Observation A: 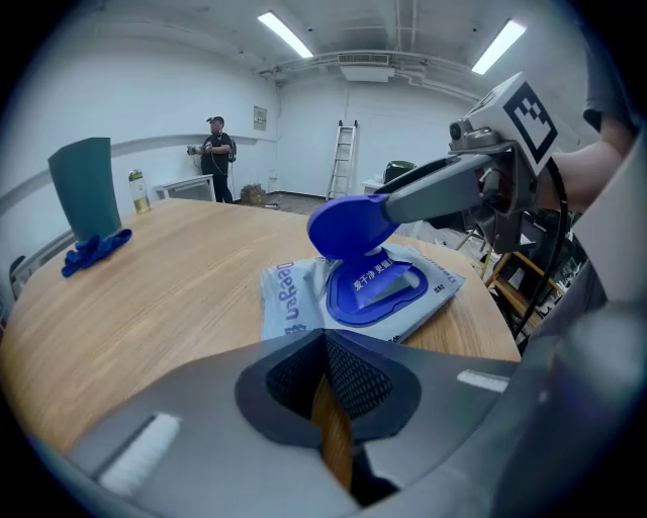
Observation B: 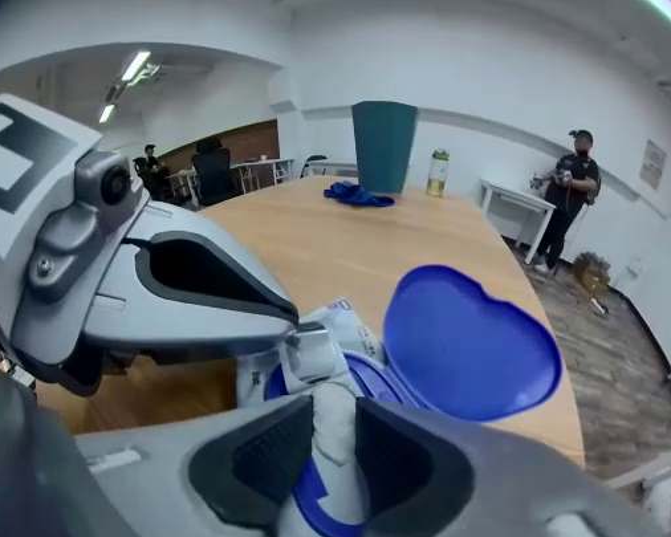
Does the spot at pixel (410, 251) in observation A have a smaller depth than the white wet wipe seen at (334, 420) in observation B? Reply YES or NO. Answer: NO
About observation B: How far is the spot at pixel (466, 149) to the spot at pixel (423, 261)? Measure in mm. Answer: 2740 millimeters
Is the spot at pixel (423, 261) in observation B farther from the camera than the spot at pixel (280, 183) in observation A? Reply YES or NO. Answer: NO
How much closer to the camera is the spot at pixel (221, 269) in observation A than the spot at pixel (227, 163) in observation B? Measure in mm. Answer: 2181 millimeters
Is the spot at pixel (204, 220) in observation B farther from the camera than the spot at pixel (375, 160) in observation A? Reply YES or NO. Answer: NO
